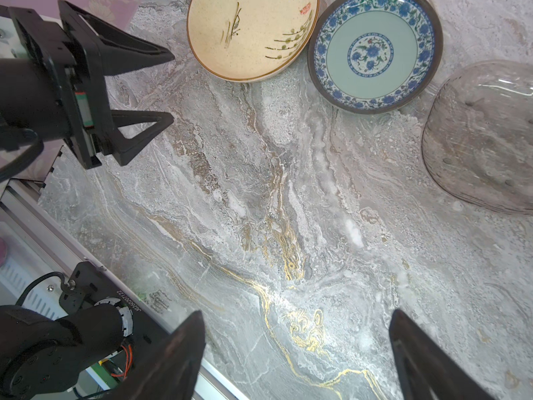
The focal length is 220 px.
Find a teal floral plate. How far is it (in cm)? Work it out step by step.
Position in the image: (376, 40)
Endpoints: (308, 56), (440, 56)
Size in the image = 440 - 308 = 132 px
Physical size: about 15.0 cm
Distance from the camera = focal length * physical size / size in the image = 220 * 15.0 / 132 = 25.0 cm
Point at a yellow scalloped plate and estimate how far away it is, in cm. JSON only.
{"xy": [248, 36], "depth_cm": 30.9}
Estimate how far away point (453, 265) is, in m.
0.242
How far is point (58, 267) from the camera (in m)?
0.348
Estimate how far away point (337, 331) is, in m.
0.260
